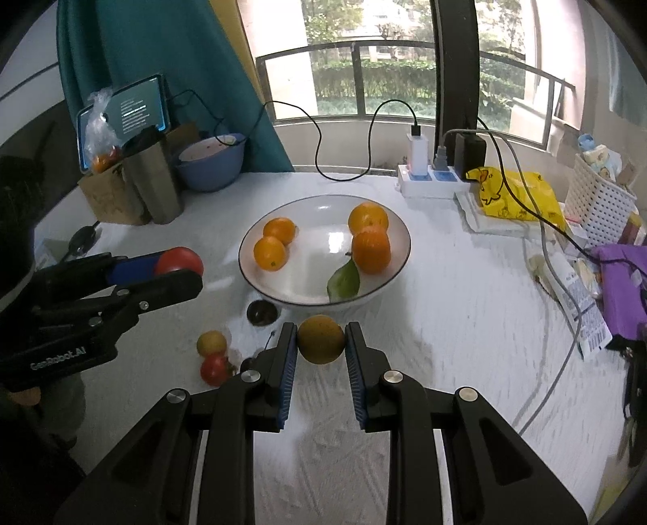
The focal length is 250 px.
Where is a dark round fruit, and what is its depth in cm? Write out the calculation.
Location: (262, 313)
Opposite edges: (246, 313), (279, 313)
Apparent size = 279 − 246 = 33 px
True size ≈ 3.0 cm
Depth = focal length × true size ÷ apparent size = 250 × 3.0 ÷ 33 = 22.7 cm
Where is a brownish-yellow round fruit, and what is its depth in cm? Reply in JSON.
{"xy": [322, 339], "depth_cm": 10.9}
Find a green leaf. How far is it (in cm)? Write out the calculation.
Location: (344, 279)
Opposite edges: (327, 282), (359, 276)
Apparent size = √((359 − 327)² + (282 − 276)²) = 33 px
True size ≈ 3.1 cm
Depth = focal length × true size ÷ apparent size = 250 × 3.1 ÷ 33 = 23.5 cm
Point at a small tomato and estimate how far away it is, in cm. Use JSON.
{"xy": [215, 370], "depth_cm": 17.1}
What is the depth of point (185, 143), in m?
0.444
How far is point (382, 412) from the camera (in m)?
0.066
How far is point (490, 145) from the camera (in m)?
1.334
